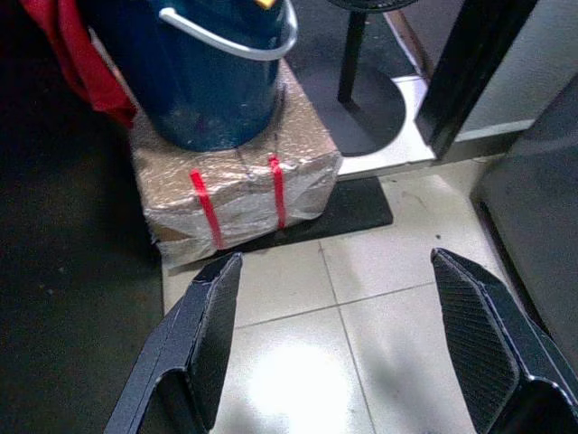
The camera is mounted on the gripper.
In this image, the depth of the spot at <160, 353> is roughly 0.071 m.
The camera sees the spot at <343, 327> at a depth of 0.761 m.
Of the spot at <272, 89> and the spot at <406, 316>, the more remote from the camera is the spot at <406, 316>.
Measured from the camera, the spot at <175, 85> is 0.474 m away.
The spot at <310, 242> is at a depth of 0.842 m.
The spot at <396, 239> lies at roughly 0.853 m from the camera.
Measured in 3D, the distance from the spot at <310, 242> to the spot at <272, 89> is 0.375 m.
